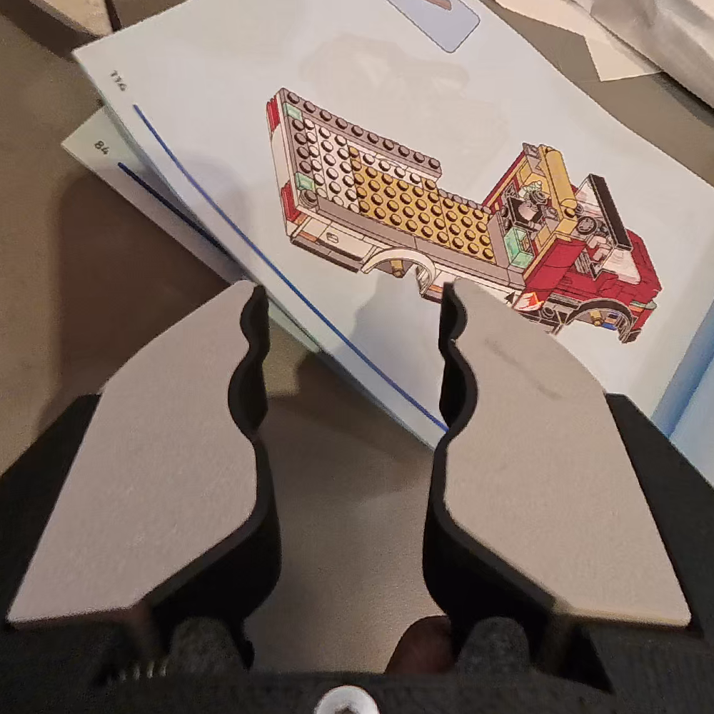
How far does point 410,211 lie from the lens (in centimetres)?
17.1

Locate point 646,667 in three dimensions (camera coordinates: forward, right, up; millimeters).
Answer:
(59, 29, -31)

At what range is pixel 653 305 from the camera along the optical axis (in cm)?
18.1

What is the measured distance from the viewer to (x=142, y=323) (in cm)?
15.4

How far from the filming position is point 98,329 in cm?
15.2

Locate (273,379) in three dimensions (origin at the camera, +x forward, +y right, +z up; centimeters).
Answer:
(16.1, -2.3, -0.5)

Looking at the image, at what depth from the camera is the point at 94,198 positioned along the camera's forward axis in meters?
0.155

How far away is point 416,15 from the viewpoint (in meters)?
0.179

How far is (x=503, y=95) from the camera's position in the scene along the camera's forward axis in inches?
7.19

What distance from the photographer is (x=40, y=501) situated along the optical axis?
7.6 cm

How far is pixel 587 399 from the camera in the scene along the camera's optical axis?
0.092 meters
